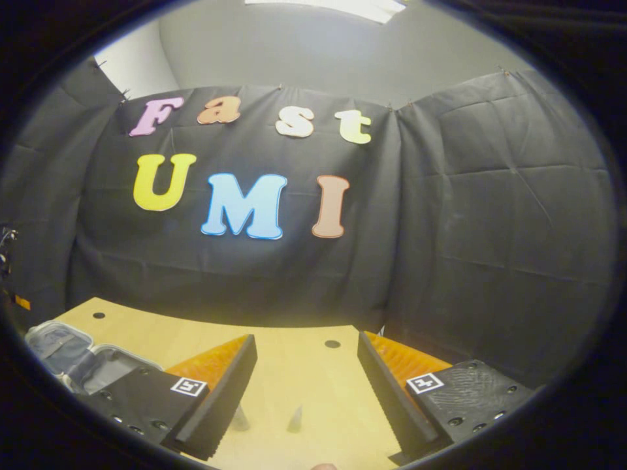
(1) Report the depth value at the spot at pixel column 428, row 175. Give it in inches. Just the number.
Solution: 33
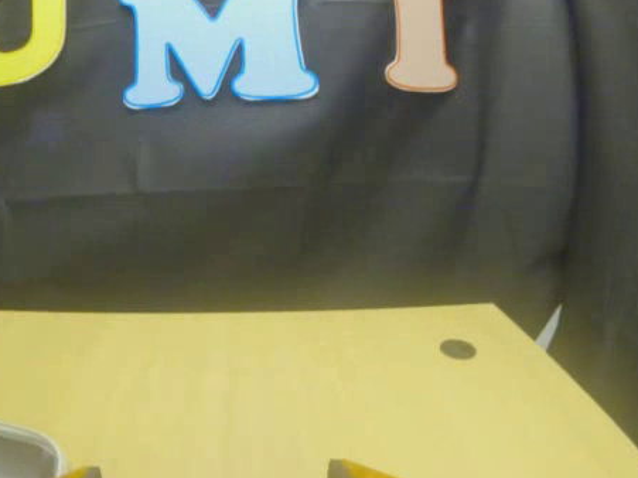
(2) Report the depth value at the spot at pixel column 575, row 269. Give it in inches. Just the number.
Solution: 35
